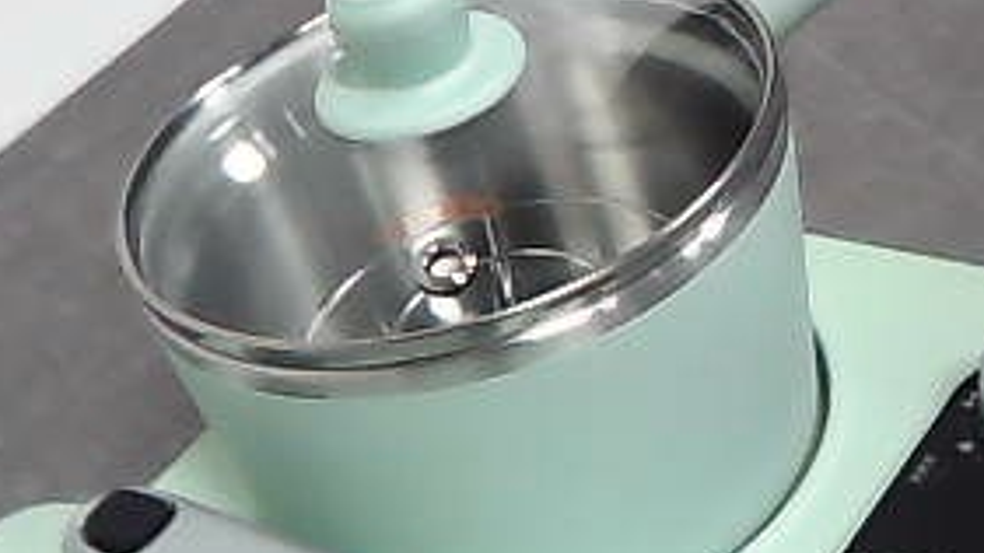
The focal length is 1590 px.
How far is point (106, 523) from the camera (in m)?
0.337
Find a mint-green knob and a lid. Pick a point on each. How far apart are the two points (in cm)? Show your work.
Mint-green knob: at (418, 61), depth ≈ 34.5 cm
Lid: at (474, 166), depth ≈ 37.7 cm
Difference across the image ≈ 2.1 cm
Depth difference = 37.7 − 34.5 = 3.2 cm
Straight-line distance = √(difference across the image² + depth difference²) = √(2.1² + 3.2²) = 3.8 cm
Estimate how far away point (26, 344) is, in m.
0.626
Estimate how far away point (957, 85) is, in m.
0.581
